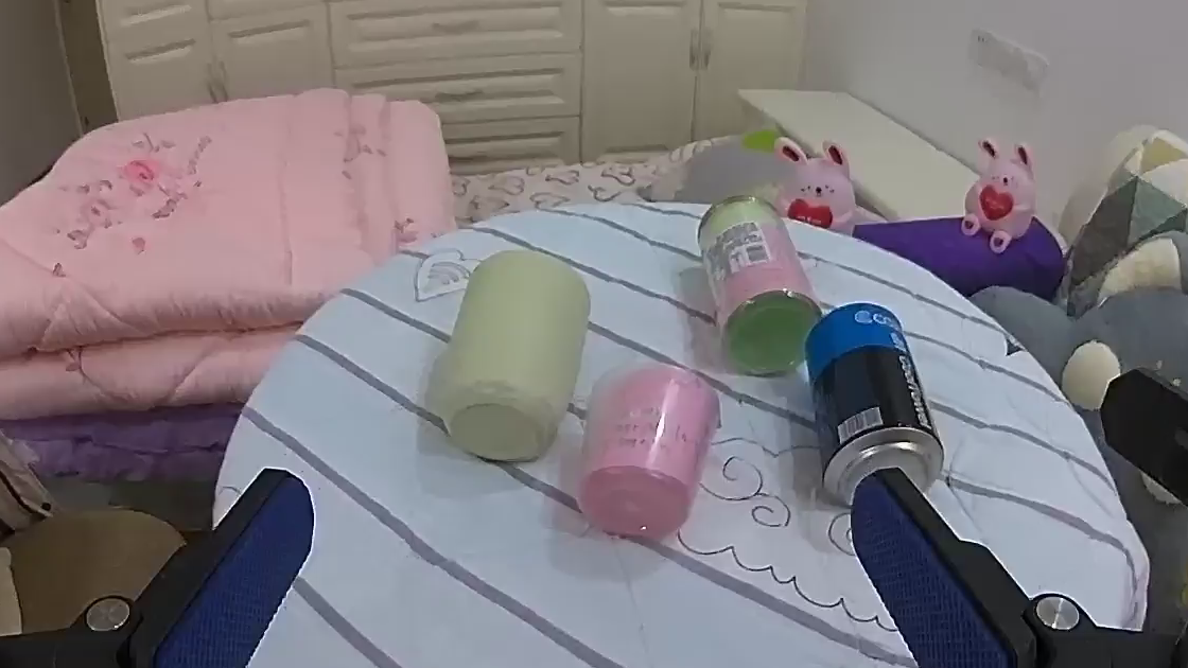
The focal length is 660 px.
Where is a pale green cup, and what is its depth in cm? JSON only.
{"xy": [500, 385], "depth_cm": 32.3}
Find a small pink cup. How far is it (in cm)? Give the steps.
Pixel: (653, 419)
Endpoints: (635, 536), (661, 366)
Span in the image = √((661 − 635)² + (536 − 366)²) = 172 px
Real span ≈ 8.5 cm
Depth = focal length × real span / span in the image = 660 × 8.5 / 172 = 32.6 cm
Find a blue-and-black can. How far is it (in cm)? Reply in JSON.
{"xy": [871, 409], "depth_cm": 29.9}
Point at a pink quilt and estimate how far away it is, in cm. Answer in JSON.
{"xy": [146, 275], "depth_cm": 76.9}
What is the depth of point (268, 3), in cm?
172.2
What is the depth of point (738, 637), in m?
0.254
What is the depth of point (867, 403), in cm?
30.4
